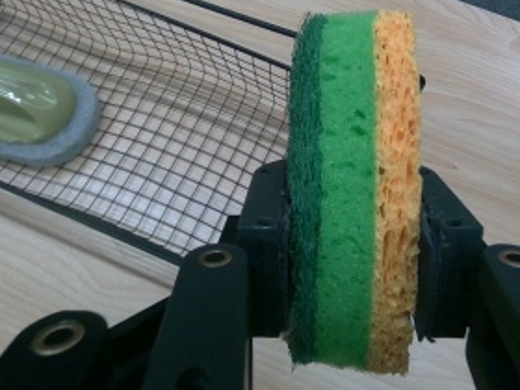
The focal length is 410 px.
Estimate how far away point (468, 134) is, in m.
0.349
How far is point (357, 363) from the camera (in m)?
0.082
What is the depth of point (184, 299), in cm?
6.0
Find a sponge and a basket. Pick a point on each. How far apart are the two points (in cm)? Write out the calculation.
Sponge: pixel (353, 181), depth ≈ 7.7 cm
Basket: pixel (192, 91), depth ≈ 34.4 cm
Offset in the image plane ≈ 12.5 cm
Depth offset = 34.4 − 7.7 = 26.7 cm
Total distance = √(offset in the image plane² + depth offset²) = √(12.5² + 26.7²) = 29.5 cm
